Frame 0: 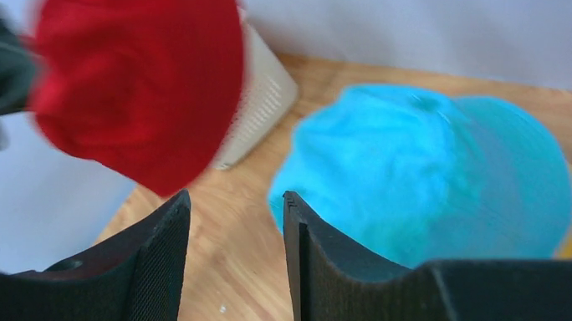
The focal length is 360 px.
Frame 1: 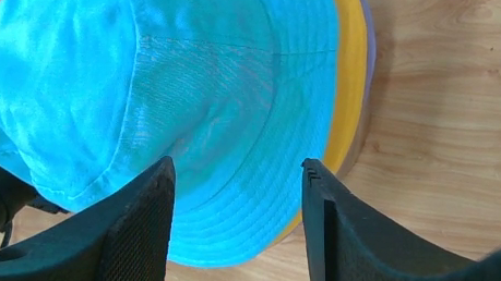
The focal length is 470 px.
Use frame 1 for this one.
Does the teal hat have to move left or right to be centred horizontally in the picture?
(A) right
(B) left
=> A
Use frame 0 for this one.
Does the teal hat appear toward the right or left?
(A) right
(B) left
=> A
